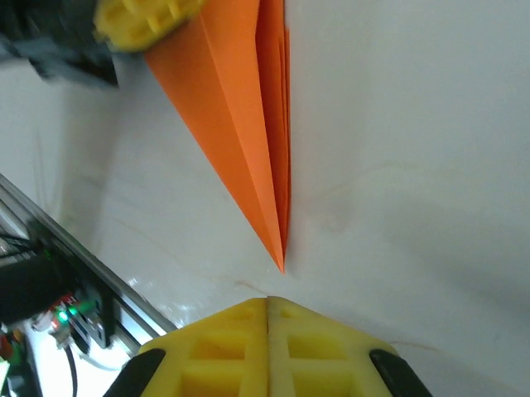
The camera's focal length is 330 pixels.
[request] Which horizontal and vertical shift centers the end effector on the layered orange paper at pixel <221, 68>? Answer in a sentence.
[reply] To center the layered orange paper at pixel <221, 68> on the tool axis, the gripper moves 2.0 centimetres left and 6.0 centimetres up.
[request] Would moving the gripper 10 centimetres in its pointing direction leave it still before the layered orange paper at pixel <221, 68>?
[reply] no
